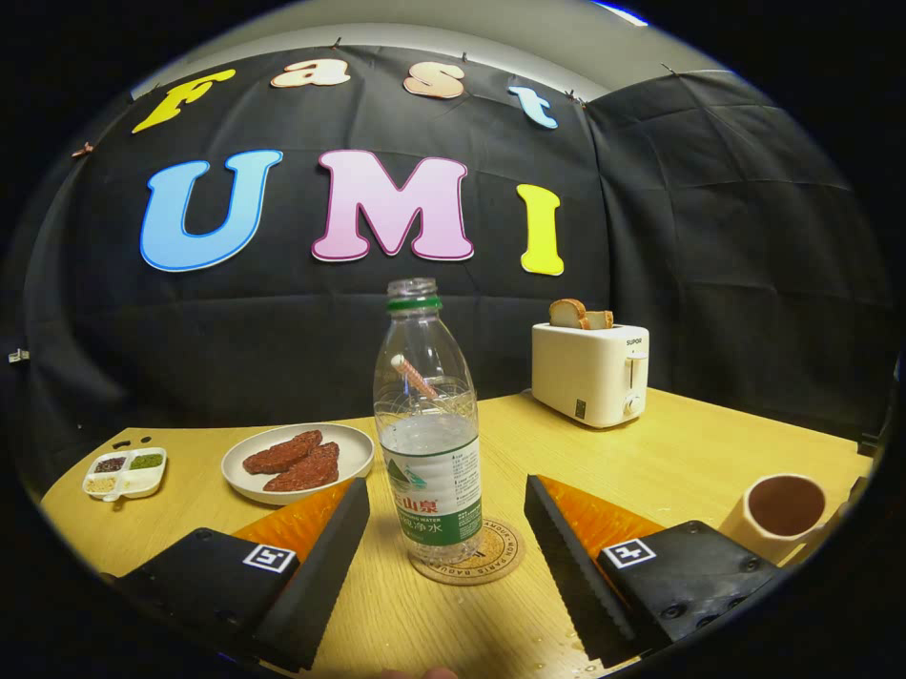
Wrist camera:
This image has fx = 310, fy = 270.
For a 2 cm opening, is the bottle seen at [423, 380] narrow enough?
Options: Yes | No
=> No
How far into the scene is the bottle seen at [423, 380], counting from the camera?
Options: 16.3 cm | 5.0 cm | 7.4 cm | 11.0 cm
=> 16.3 cm
